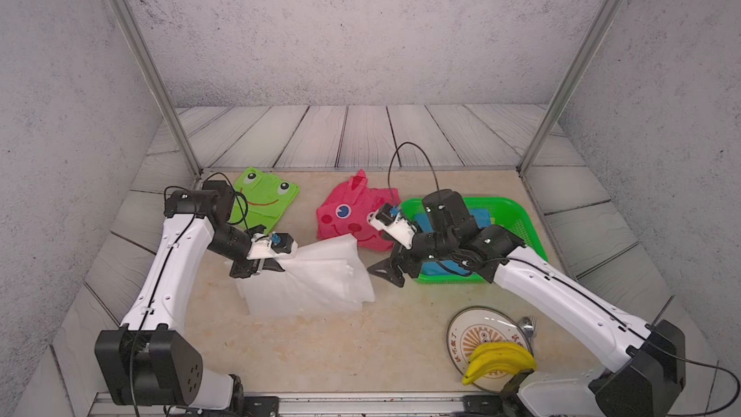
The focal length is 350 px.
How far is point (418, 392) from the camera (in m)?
0.779
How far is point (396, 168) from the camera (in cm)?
126.7
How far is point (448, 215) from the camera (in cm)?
58.4
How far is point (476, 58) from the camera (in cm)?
96.6
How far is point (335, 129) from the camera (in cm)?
114.2
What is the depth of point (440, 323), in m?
0.878
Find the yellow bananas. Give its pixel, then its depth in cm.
(501, 354), 75.9 cm
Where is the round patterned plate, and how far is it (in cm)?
(471, 328), 86.5 cm
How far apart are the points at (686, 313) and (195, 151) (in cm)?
136.2
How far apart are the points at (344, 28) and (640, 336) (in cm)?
85.6
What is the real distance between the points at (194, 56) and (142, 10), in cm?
15.0
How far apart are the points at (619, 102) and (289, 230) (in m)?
0.932
